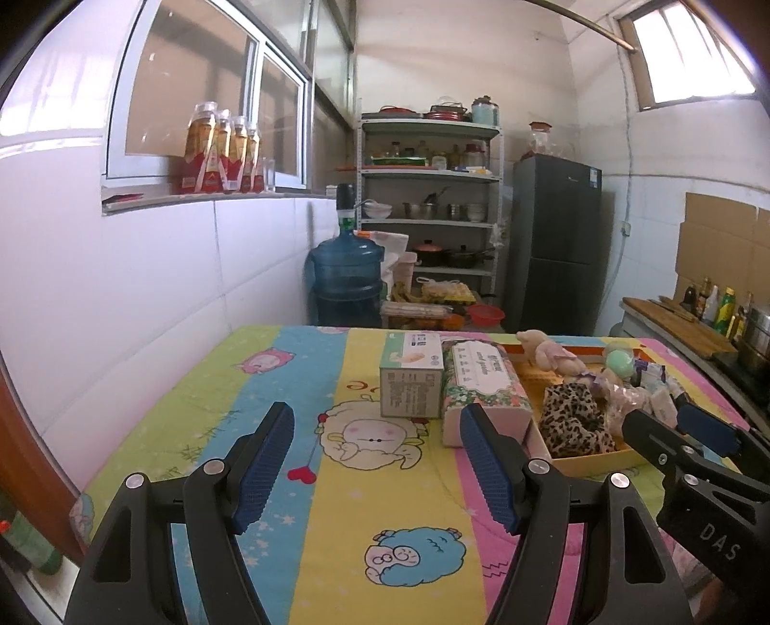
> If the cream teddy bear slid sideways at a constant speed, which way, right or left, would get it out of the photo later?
Left.
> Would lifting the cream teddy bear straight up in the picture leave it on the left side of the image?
No.
